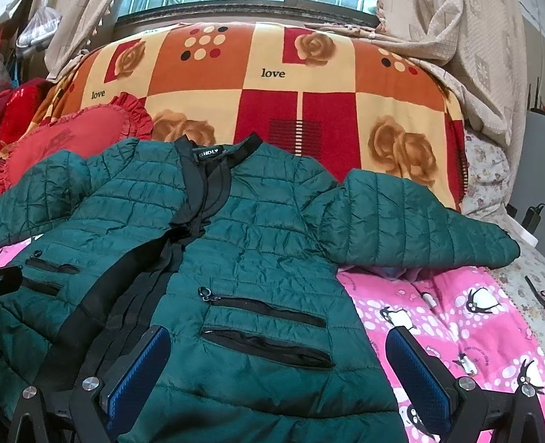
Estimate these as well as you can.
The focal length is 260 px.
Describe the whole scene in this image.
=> A dark green padded garment with black zips is laid out on pink bedding with a penguin pattern. Behind it is an orange, red and cream patterned fabric with roses and the word "love", with red cushions to the left and pale curtains at the back. Two black gripper fingers with blue pads reach in from the bottom.
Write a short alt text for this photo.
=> A dark green quilted jacket lies spread out on a bed, with two gripper fingers in the foreground.
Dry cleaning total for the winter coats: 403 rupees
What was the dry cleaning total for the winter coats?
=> 403 rupees
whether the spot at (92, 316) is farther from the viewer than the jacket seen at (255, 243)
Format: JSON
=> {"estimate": false}
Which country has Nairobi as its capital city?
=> Nairobi is the capital of Kenya.
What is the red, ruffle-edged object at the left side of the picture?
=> A red cushion
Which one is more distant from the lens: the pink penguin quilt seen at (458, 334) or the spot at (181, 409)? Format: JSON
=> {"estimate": "pink penguin quilt seen at (458, 334)"}
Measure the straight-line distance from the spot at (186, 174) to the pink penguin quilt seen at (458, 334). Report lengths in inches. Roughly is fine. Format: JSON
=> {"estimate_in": 20}
